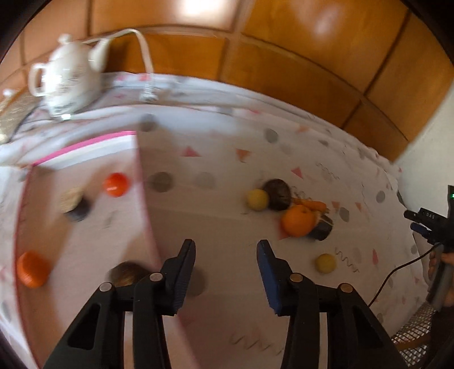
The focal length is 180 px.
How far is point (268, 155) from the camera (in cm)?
28.7
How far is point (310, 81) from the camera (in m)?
0.325
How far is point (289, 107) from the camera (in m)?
0.380
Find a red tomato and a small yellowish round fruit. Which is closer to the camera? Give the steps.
Red tomato: at (115, 185), depth: about 16.2 cm
Small yellowish round fruit: at (257, 199), depth: about 21.0 cm
Comparison: 16.2 < 21.0
Closer: red tomato
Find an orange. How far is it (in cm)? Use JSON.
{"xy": [298, 220], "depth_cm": 19.5}
